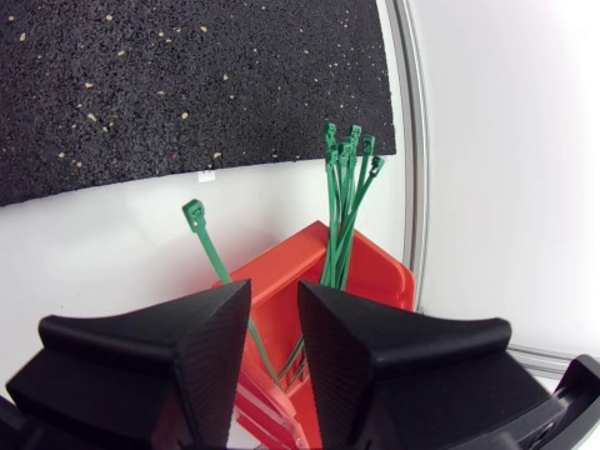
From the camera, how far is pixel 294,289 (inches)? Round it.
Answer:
about 12 in
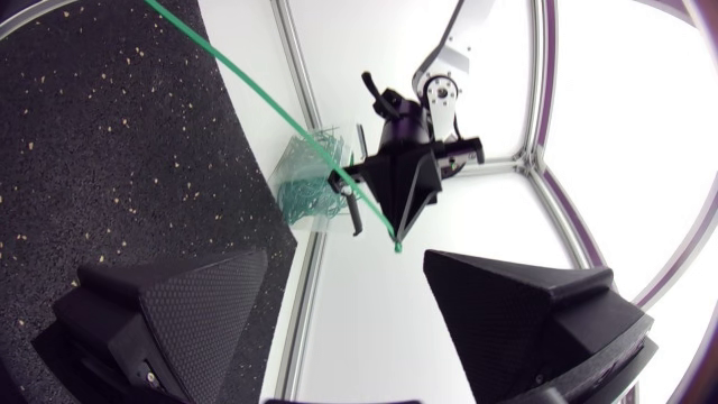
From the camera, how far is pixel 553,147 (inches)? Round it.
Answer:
about 25 in
